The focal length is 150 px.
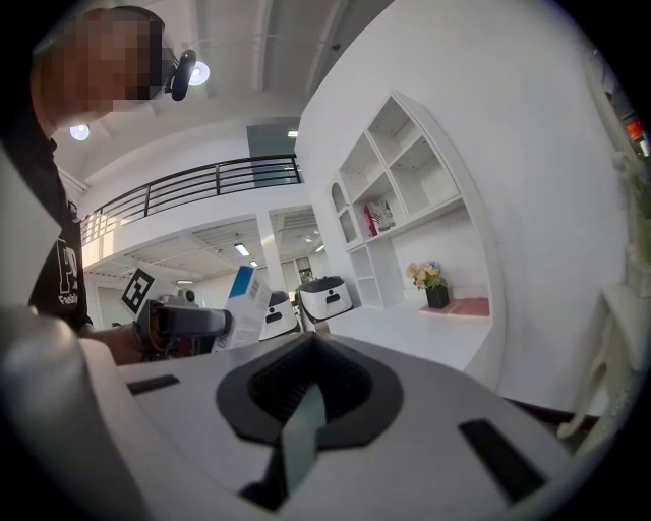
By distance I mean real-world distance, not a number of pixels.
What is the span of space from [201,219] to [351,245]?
2359mm

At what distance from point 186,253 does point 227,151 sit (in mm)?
2763

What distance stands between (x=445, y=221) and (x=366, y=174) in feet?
2.532

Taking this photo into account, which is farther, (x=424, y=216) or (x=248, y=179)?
(x=248, y=179)

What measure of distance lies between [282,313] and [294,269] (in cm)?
398.8

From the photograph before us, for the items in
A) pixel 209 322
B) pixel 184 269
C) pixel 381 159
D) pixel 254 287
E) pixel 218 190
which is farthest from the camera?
pixel 184 269

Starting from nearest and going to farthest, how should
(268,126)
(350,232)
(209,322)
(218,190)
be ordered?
(209,322), (350,232), (218,190), (268,126)

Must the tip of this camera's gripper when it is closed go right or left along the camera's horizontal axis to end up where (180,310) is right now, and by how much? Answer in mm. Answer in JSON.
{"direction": "left", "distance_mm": 120}

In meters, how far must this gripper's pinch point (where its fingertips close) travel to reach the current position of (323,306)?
1.558

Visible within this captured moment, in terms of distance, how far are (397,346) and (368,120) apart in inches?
60.07

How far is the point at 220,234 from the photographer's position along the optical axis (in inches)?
123.95

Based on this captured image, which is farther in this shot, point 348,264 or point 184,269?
point 184,269

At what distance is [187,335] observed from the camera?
108mm

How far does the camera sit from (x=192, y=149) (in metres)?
2.334

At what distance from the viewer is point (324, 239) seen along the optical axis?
242.2cm

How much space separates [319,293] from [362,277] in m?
0.554

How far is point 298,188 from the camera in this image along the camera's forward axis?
2630 millimetres

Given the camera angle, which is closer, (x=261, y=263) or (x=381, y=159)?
(x=381, y=159)

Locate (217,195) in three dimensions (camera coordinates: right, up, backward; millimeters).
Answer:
(-1703, 1084, -2197)

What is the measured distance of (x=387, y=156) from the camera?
2.424ft

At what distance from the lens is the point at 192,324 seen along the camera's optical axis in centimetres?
11.2

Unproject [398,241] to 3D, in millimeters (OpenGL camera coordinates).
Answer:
(605, 145, -1097)

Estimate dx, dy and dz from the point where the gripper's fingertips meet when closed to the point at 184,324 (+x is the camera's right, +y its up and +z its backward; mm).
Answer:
(-117, -5, -2)

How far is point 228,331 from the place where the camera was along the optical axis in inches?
5.07

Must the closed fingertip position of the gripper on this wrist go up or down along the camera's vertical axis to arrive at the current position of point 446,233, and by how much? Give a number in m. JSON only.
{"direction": "up", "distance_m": 0.207}

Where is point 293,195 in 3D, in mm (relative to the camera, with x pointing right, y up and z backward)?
(-450, 1140, -2576)

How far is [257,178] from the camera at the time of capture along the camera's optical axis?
8.770 feet
